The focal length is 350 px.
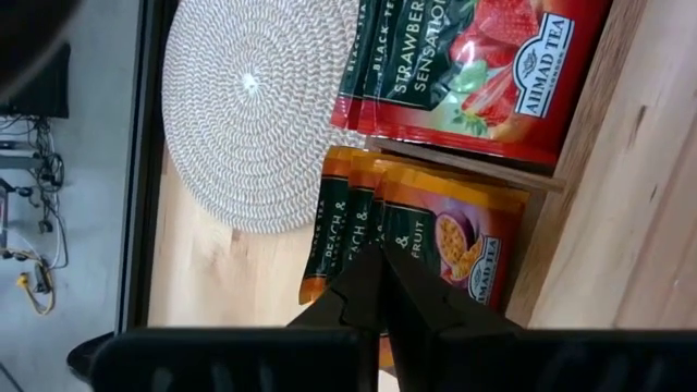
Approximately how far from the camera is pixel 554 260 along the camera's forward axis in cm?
15.8

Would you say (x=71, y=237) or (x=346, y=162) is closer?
(x=346, y=162)

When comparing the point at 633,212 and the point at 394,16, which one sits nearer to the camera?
the point at 394,16

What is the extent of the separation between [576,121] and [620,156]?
0.052 metres

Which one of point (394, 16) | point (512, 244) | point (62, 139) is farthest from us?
point (62, 139)

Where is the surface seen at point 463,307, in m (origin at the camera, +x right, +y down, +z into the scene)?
(0.021, 0.020, 0.066)

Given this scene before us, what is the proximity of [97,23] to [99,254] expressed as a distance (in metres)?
1.267

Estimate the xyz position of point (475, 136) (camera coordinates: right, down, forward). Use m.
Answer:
(0.044, -0.022, 0.123)

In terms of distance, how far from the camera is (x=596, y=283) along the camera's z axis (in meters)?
0.151

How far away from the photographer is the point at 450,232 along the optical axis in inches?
5.19

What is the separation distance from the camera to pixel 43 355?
2.560m

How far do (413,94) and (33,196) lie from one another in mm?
3149

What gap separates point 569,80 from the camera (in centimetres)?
11.9

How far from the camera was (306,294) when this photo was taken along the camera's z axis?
0.472ft

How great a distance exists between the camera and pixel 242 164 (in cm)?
24.2

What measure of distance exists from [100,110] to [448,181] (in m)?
2.294

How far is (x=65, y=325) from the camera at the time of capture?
234.7 centimetres
